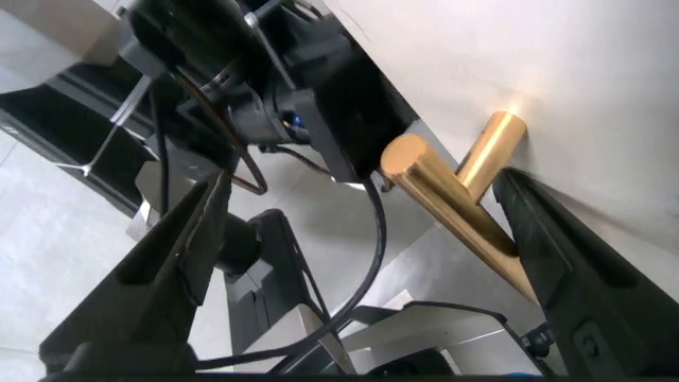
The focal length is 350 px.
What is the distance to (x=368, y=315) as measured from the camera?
61.6 cm

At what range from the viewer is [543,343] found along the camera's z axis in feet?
1.44

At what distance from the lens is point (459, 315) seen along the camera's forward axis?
0.50 meters

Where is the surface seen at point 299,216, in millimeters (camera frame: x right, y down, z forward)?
(-72, 58, 720)

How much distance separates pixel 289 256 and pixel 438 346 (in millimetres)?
258

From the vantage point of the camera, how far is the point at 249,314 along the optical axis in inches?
17.95

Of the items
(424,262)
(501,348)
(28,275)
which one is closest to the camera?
(501,348)

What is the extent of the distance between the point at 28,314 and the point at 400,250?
799mm

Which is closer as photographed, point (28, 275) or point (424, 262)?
point (28, 275)

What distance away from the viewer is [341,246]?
31.81 inches

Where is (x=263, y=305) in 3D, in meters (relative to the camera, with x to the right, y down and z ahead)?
(-0.092, 0.153, 0.450)

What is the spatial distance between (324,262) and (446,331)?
371 millimetres

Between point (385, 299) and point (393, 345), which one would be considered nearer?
point (393, 345)

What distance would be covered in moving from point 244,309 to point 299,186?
0.28 metres

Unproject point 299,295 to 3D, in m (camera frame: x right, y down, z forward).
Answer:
(-0.042, 0.132, 0.425)

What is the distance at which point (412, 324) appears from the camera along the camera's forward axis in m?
0.55

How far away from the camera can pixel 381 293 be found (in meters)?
0.89

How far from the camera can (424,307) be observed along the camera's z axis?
0.55 m

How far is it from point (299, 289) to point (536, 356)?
1.044 ft

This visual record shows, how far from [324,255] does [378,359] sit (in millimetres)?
296

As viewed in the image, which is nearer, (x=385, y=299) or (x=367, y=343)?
(x=367, y=343)

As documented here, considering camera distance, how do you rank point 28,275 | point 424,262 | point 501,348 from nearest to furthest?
point 501,348
point 28,275
point 424,262

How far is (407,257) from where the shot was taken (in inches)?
34.50
